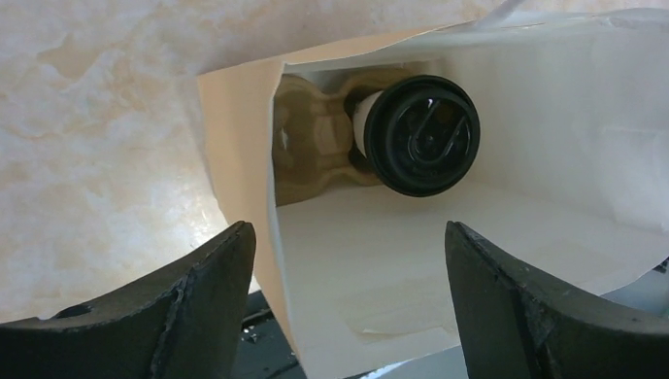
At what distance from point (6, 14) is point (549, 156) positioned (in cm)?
40.1

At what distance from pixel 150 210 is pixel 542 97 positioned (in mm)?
326

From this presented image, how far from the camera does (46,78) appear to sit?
31.9 centimetres

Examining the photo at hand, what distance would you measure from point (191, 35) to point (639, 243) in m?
0.355

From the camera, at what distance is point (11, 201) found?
0.328m

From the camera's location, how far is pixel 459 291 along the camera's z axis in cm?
12.7

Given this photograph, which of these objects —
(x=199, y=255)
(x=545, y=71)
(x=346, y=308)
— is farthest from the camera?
(x=545, y=71)

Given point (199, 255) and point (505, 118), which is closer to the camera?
point (199, 255)

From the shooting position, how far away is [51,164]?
1.092 feet

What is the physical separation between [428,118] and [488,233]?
0.287 ft

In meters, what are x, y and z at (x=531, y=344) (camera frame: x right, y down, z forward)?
(0.037, 0.029, 0.077)

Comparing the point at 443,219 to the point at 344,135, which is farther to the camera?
the point at 344,135

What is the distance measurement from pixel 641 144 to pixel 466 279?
190mm

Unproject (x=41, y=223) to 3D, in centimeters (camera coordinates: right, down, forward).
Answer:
(-23.2, 2.6, 33.9)

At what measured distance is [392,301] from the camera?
0.655 ft

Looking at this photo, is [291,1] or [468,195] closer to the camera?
[468,195]

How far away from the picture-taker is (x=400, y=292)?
8.09 inches

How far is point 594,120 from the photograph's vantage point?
0.257 metres

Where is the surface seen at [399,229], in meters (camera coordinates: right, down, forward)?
(0.044, 0.027, 0.282)

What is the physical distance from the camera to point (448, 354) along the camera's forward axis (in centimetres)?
53.2

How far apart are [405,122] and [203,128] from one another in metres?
0.183

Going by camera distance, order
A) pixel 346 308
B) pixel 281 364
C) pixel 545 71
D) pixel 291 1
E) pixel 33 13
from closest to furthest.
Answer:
1. pixel 346 308
2. pixel 545 71
3. pixel 33 13
4. pixel 291 1
5. pixel 281 364

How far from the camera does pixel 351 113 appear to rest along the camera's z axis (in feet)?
1.205
